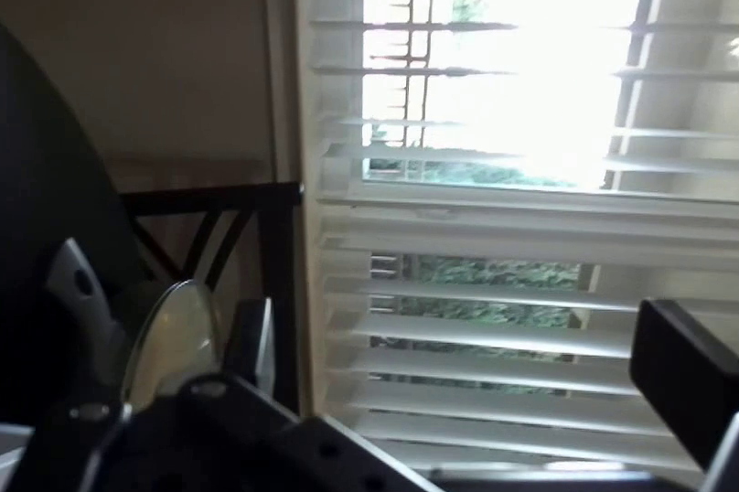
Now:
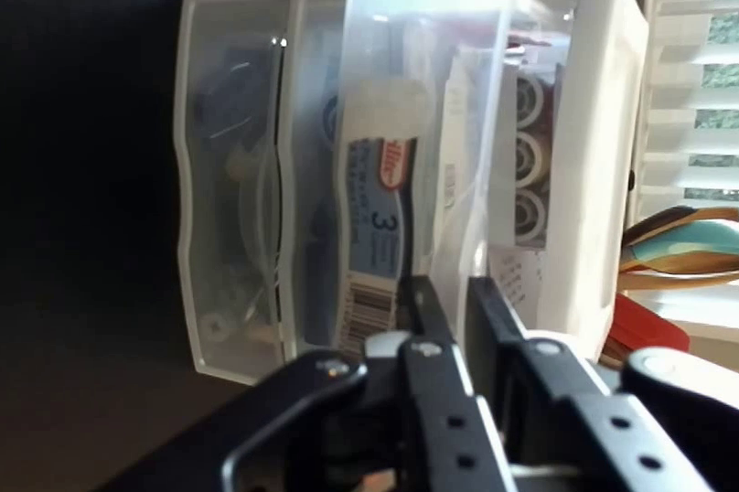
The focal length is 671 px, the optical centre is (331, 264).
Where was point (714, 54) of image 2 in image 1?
[373, 324]
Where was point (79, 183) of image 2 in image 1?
out of view
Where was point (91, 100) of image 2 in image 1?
out of view
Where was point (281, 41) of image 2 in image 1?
out of view
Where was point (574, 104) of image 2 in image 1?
out of view
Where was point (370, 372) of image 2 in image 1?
on the gripper
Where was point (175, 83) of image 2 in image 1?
out of view
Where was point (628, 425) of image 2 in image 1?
on the gripper
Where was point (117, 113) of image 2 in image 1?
out of view
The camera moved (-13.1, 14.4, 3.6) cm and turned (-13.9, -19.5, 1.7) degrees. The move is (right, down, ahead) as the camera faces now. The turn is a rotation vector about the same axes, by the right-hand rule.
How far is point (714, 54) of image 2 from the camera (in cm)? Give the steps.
Match in image 1: (373, 324)
Lens distortion: small
Corrected for the turn = (373, 324) rotated by (13.9, 19.5, -1.7) degrees = (619, 152)
Disparity in y = 152 − 54 = 98 px
Pixels from centre = 152 − 264 = -112 px
Depth = (focal length × move down − pixels from centre × move ahead) ÷ disparity = (671 × 14.4 − (-112) × 3.6) ÷ 98 = (9662.4 − (-403.2)) ÷ 98 = 10065.6 ÷ 98 = 102.7 cm
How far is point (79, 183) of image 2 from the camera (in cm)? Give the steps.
Match in image 1: out of view, so can't triangulate
Depth ≈ 25.5 cm
